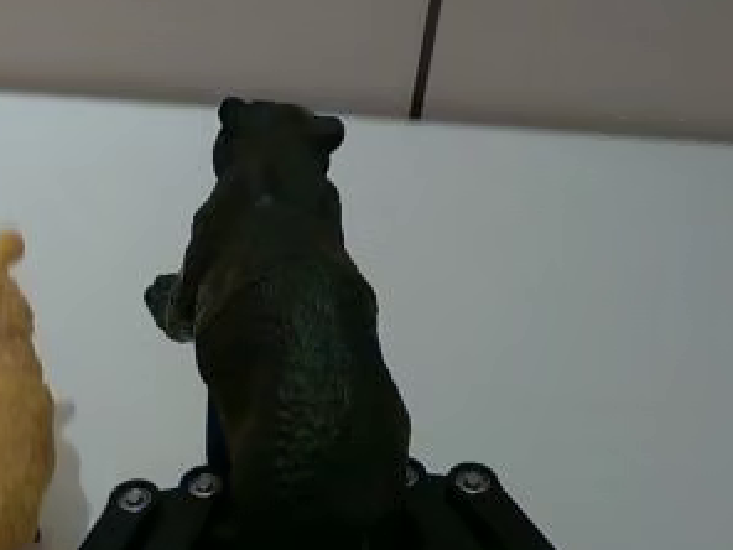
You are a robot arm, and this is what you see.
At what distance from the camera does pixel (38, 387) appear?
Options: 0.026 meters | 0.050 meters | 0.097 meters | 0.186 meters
0.186 meters
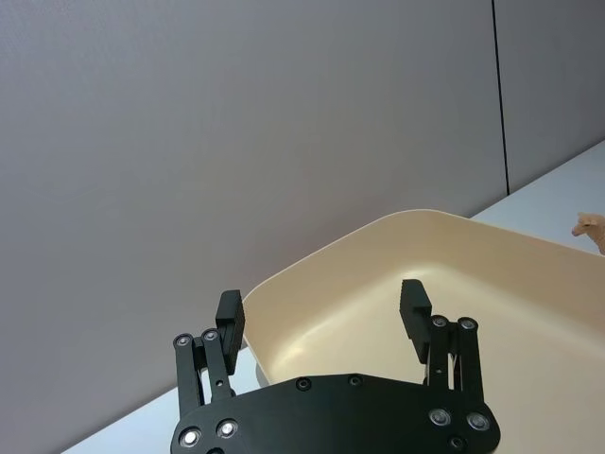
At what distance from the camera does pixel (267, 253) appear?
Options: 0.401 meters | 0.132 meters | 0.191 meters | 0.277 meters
0.401 meters
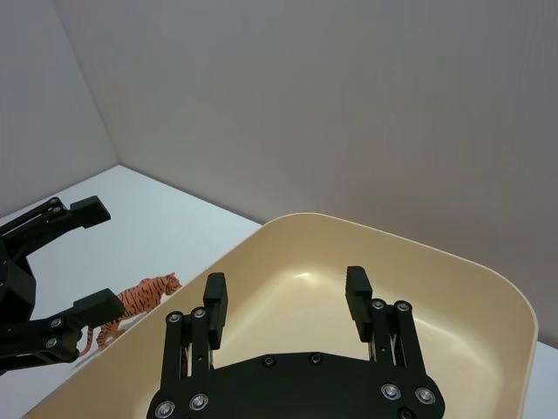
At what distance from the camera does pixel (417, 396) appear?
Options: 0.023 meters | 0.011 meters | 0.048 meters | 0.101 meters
0.101 meters
